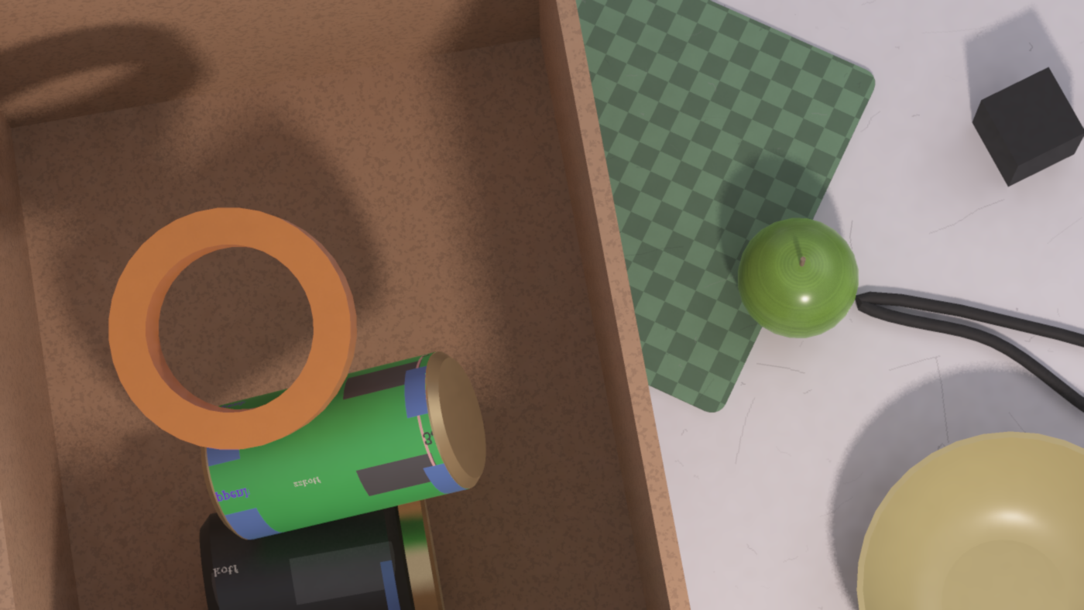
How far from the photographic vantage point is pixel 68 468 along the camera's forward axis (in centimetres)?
163.8

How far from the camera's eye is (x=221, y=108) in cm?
168.4

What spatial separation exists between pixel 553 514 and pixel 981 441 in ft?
0.721

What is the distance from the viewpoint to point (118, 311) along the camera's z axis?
1.444 m

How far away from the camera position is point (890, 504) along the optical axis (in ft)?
5.208

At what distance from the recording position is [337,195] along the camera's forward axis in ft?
5.484

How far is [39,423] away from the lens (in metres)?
1.590

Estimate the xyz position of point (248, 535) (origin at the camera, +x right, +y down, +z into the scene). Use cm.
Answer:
(-13.9, 10.9, 152.1)

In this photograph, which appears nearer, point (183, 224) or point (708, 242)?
point (183, 224)

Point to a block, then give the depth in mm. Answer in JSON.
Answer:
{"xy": [1028, 126], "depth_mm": 1641}

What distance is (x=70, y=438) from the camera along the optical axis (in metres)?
1.642

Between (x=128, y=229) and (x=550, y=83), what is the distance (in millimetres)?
233

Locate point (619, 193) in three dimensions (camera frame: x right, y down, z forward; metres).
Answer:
(0.040, -0.058, 1.673)

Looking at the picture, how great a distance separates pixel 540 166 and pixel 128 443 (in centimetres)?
25.7

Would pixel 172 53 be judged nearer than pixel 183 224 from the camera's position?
No

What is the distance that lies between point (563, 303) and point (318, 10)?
0.660 ft

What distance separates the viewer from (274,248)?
1.444 meters
